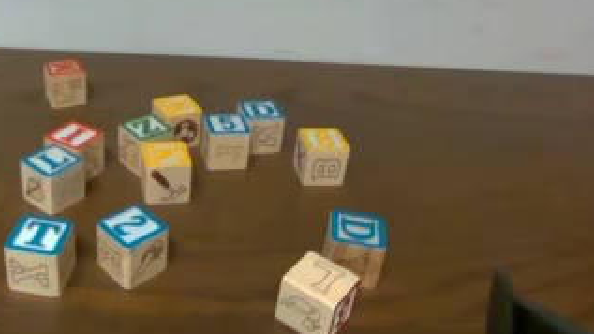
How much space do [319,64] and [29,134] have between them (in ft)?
1.020

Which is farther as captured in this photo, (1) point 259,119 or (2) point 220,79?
(2) point 220,79

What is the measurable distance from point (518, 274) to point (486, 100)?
0.842 ft

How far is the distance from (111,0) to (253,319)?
375mm

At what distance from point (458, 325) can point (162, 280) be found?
0.164 m

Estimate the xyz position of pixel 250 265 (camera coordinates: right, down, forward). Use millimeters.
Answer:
(-29, 58, 366)

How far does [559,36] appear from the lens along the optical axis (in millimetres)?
683

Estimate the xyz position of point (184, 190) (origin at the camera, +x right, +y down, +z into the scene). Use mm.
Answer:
(-75, 16, 401)

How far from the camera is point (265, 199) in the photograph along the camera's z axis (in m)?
0.423

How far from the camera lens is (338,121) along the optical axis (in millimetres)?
539

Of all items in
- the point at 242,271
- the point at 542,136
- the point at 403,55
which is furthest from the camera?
the point at 403,55

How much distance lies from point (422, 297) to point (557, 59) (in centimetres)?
42.6

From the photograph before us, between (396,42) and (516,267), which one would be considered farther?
(396,42)

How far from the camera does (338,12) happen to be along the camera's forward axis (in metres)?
0.620

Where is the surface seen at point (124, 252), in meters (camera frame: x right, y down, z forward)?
(-0.092, 0.046, 0.316)

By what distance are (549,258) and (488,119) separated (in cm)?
19.0

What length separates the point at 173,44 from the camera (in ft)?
1.985

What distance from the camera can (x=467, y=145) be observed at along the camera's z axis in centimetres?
53.6

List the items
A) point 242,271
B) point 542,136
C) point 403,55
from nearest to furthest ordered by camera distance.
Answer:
point 242,271 → point 542,136 → point 403,55

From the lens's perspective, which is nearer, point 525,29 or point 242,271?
point 242,271

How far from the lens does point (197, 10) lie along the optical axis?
59.0cm

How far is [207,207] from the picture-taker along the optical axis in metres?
0.406

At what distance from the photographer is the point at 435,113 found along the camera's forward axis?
0.581m
